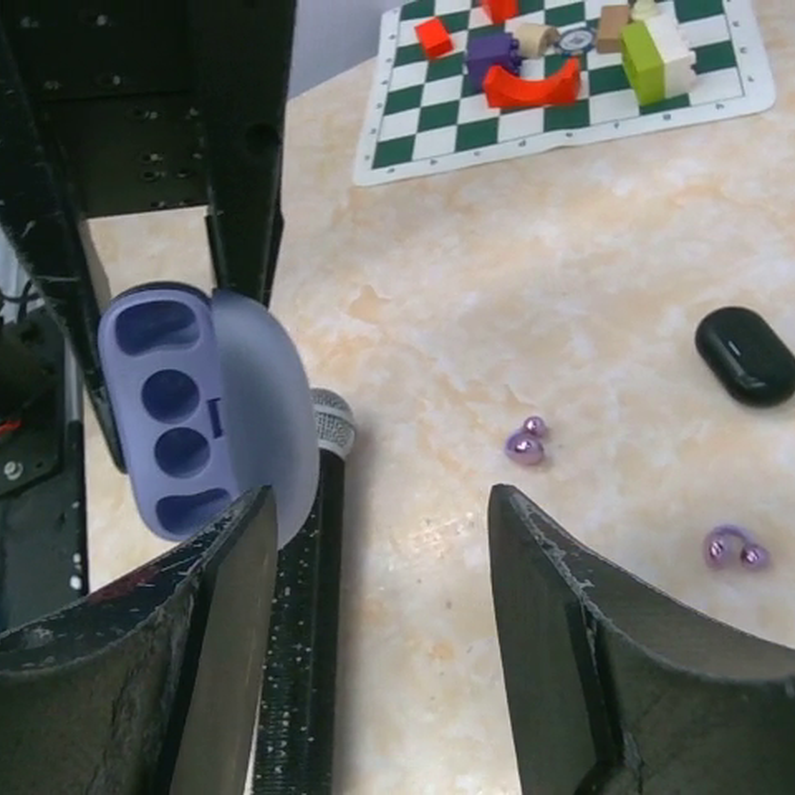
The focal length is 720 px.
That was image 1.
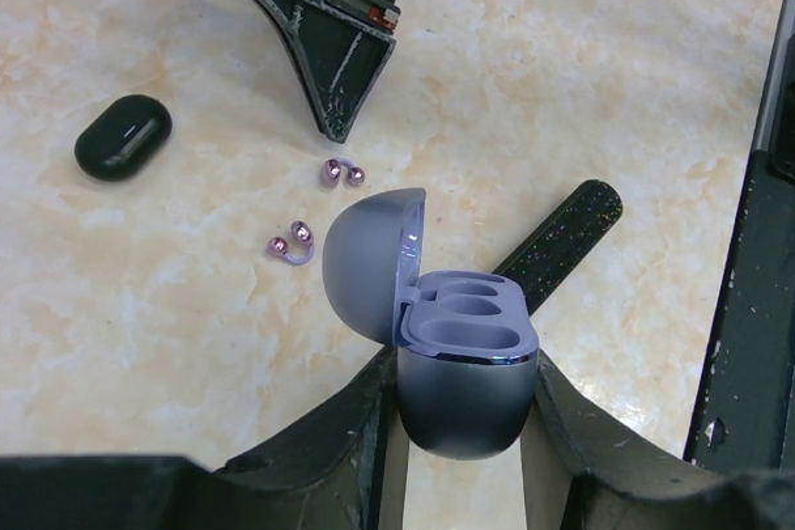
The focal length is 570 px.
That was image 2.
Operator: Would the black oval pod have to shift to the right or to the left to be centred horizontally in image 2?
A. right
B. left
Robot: A. right
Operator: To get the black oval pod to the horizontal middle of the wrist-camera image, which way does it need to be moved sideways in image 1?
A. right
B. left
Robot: B. left
